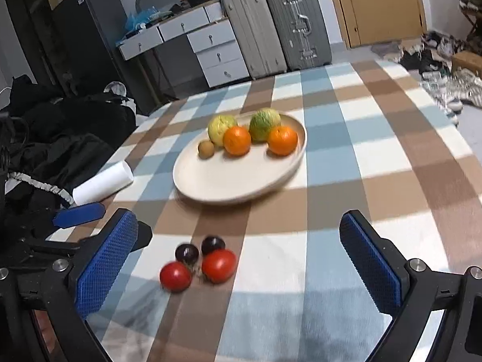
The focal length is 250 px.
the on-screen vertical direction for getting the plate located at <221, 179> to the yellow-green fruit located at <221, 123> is up
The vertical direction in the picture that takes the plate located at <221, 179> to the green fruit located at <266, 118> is up.
